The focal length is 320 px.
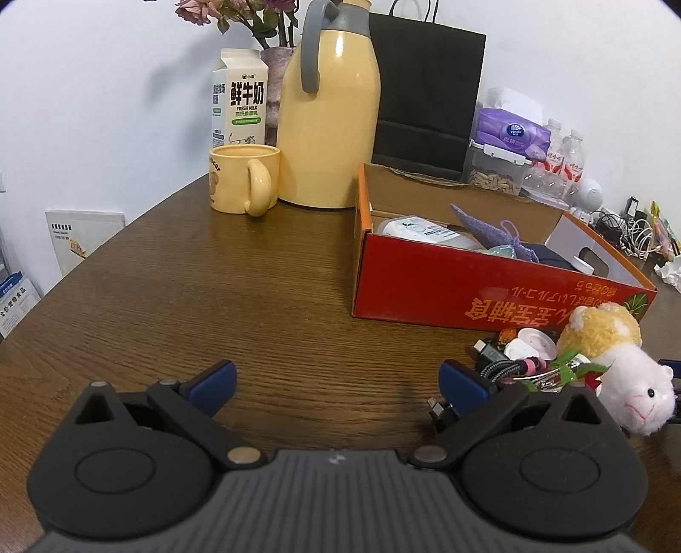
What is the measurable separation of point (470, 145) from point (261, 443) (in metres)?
0.538

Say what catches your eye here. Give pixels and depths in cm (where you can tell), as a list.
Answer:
- yellow mug (244, 179): 35.1 cm
- hamster (613, 362)
- box (489, 293): 21.4 cm

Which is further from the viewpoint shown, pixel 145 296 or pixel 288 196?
pixel 288 196

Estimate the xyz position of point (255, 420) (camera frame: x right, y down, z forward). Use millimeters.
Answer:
(-44, 73, 156)

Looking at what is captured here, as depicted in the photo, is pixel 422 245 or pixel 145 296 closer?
pixel 422 245

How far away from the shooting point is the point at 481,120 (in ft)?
1.455

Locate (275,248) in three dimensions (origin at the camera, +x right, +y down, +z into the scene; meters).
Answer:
(-0.063, -0.036, 0.315)

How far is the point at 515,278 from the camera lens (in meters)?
0.205

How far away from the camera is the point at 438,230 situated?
289 millimetres

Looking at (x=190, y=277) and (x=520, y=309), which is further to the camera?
(x=190, y=277)

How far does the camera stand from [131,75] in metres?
0.523

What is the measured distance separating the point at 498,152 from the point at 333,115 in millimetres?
289

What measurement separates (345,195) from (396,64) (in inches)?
10.17

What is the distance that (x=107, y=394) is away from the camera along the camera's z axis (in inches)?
2.80

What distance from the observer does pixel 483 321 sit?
0.231m

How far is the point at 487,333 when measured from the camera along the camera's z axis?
23.6 cm

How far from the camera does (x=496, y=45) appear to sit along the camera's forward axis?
0.447 metres

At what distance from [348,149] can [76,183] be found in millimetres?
864
